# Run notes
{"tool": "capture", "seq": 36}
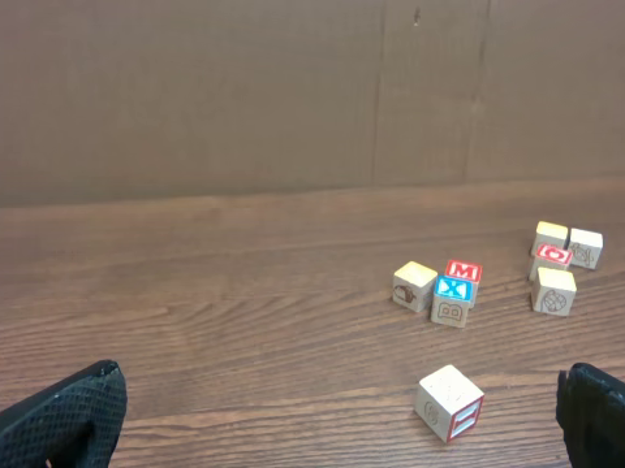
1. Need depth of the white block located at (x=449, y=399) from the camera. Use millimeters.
approximately 260 mm
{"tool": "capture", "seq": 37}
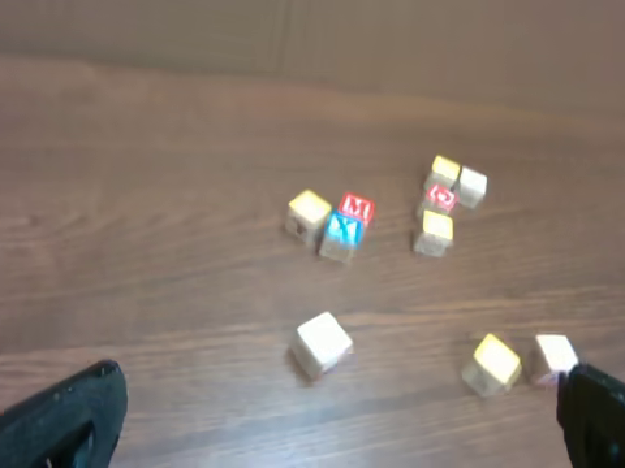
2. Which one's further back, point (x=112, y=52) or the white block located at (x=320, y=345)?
point (x=112, y=52)
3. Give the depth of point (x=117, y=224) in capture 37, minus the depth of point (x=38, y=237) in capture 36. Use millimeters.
-149 mm
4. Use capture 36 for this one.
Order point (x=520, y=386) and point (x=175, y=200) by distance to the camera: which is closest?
point (x=520, y=386)
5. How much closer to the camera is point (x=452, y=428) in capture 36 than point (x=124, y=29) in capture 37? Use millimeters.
246 mm
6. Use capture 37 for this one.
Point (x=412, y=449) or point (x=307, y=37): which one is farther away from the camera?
point (x=307, y=37)
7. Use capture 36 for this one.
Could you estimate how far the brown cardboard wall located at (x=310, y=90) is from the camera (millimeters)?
approximately 568 mm
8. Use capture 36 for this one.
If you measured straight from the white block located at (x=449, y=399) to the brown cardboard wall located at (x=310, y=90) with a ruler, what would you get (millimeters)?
approximately 437 mm
